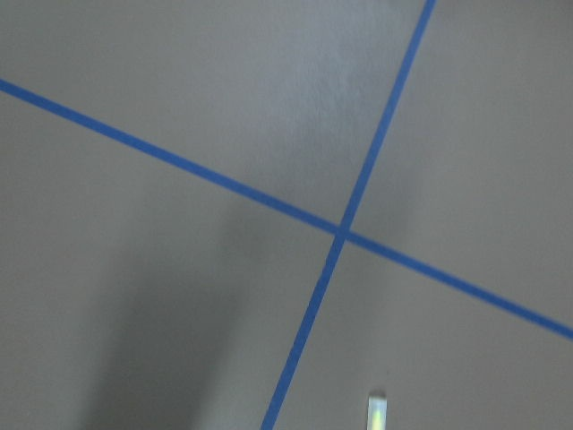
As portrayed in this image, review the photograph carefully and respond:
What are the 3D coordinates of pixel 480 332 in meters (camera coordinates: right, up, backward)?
(0.178, -0.110, -0.380)

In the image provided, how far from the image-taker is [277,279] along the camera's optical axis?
368 millimetres

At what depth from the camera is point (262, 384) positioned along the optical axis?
1.166 ft

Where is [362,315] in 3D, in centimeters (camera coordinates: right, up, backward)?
(6.8, -9.2, -37.2)

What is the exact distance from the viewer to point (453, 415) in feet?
1.206

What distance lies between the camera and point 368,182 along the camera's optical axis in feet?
1.274

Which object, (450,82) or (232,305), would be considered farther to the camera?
(450,82)

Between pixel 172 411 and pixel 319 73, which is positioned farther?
pixel 319 73

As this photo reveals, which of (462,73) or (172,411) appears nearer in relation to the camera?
(172,411)

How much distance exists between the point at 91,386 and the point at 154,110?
24.3cm

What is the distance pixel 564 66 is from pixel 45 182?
51.7 cm

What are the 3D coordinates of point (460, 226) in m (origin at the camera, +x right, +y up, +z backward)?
(0.165, -0.012, -0.392)

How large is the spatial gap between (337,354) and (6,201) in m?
0.317

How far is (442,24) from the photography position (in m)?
0.417

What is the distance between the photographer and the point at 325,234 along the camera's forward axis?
37.8cm

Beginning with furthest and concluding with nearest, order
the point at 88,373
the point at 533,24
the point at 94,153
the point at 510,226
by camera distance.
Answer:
1. the point at 533,24
2. the point at 510,226
3. the point at 94,153
4. the point at 88,373

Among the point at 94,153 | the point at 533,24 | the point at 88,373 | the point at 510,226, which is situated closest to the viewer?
the point at 88,373

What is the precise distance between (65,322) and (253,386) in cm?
16.8

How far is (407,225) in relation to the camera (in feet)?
1.269

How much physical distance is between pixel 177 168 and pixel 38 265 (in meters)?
0.142

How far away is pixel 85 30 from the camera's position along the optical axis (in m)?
0.380

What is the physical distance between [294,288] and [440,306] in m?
0.136

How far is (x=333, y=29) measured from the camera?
40.4 centimetres
